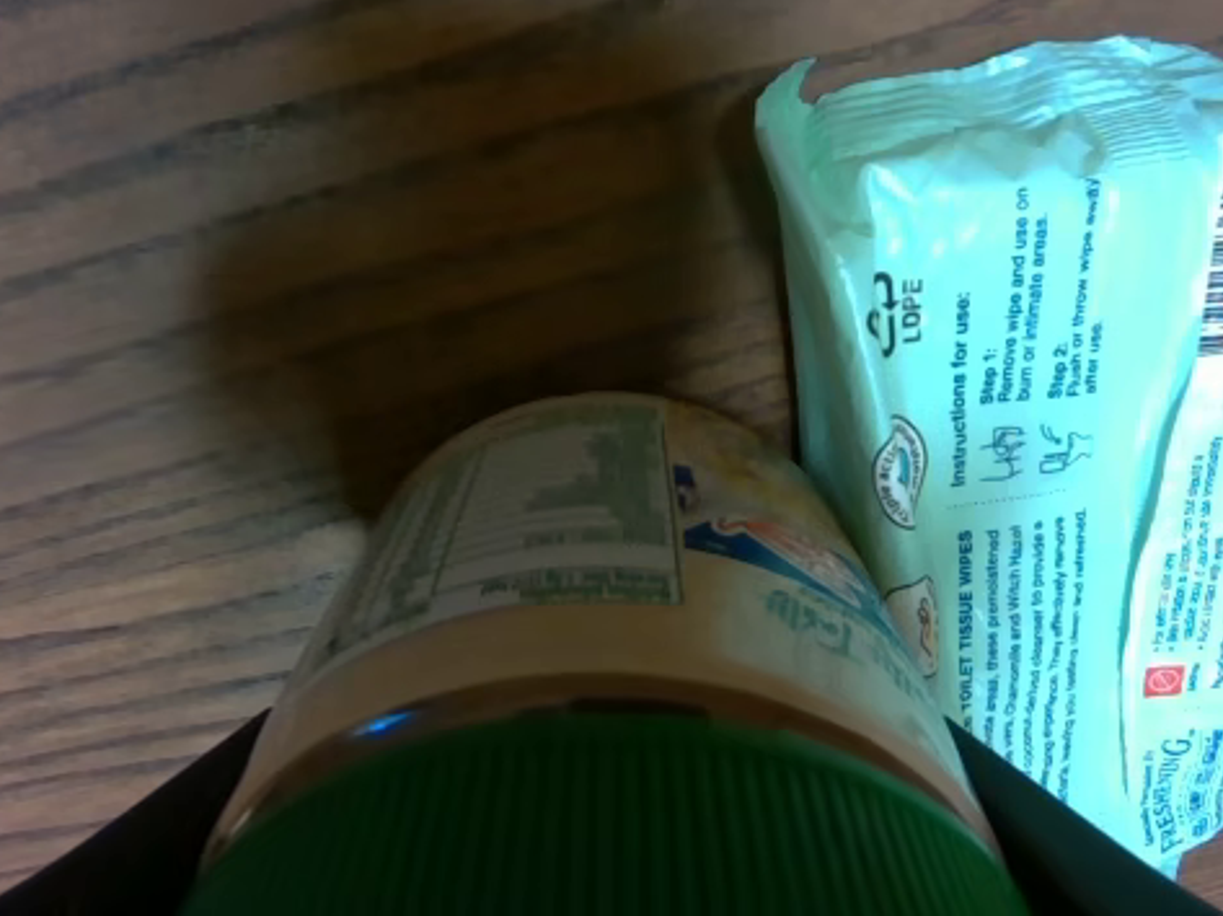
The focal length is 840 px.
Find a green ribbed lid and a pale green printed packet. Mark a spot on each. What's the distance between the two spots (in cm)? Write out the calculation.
Green ribbed lid: pixel (533, 813), depth: about 5.3 cm
Pale green printed packet: pixel (1102, 218), depth: about 8.9 cm
Gap in the image plane: about 7.5 cm
Depth gap = 8.9 - 5.3 = 3.6 cm
Distance = sqrt(gap in the image plane^2 + depth gap^2) = sqrt(7.5^2 + 3.6^2) = 8.3 cm
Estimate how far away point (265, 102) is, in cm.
9.1
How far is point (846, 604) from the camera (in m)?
0.080
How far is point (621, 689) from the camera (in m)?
0.060
